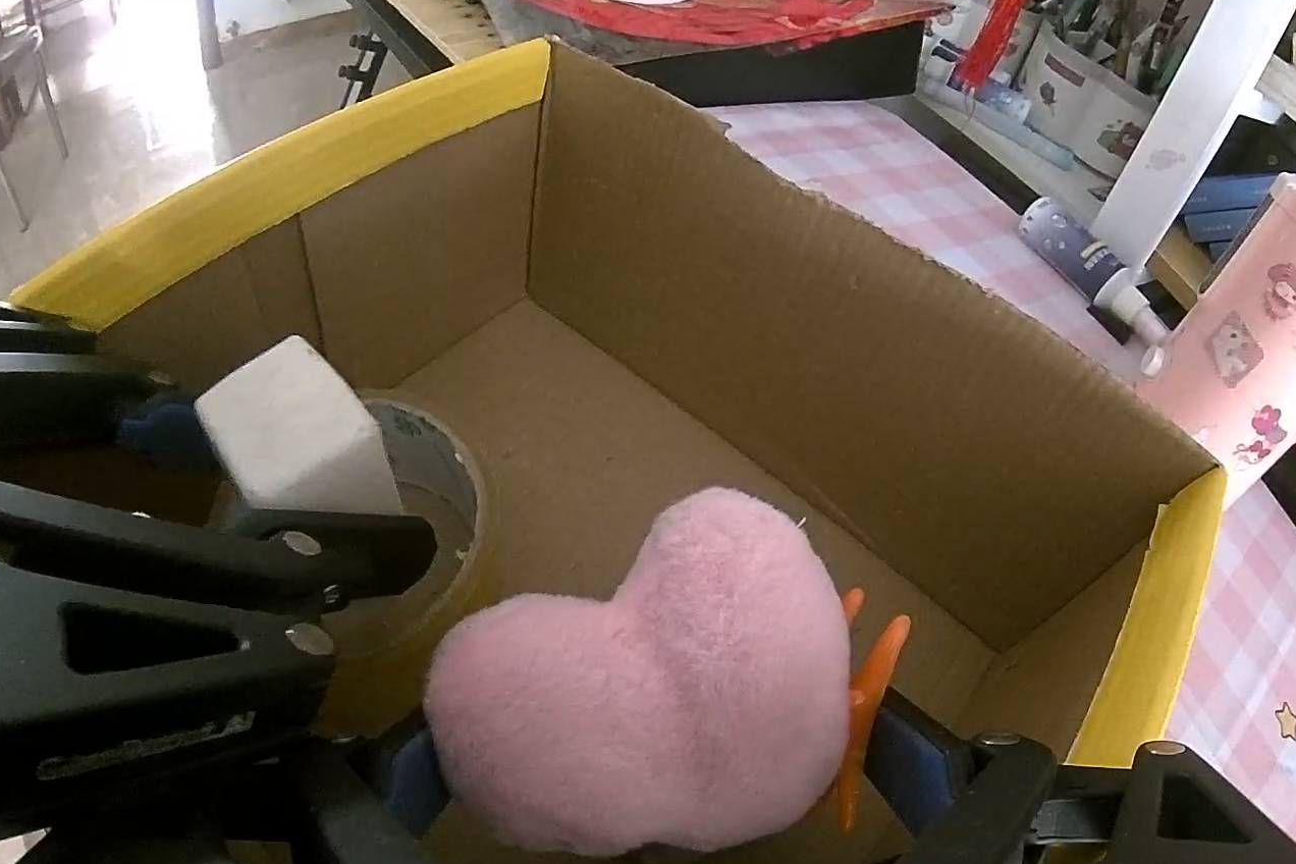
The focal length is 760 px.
The tape roll, compared to the pink plush toy, appears on the left side in the image.
In image terms, the vertical direction the pink plush toy must move to reach the tape roll is up.
Pushing the tape roll to the pink plush toy moves it, in depth from the camera, closer
